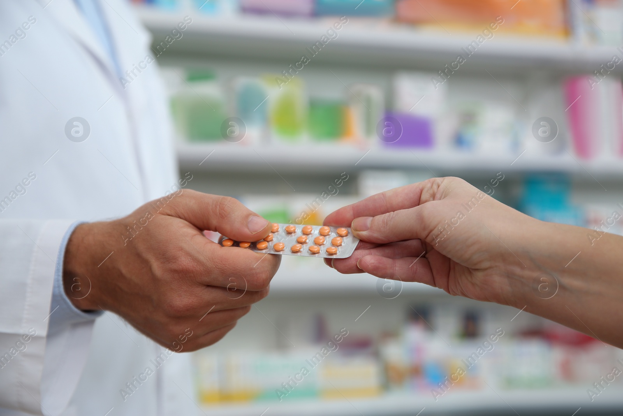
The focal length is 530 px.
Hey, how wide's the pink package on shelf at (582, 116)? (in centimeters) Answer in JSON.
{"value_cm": 6.6}
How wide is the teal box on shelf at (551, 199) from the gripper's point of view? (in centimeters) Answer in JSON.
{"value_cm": 11.2}
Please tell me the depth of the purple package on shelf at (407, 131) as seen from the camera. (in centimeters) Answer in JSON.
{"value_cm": 108.4}
